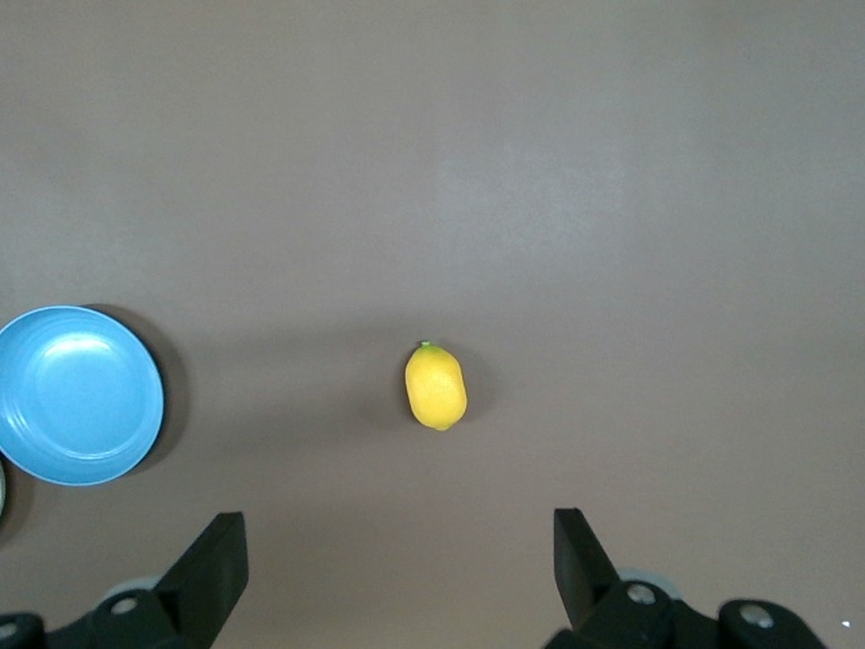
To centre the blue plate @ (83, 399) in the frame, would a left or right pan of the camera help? Left
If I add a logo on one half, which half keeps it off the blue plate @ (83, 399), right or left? Right
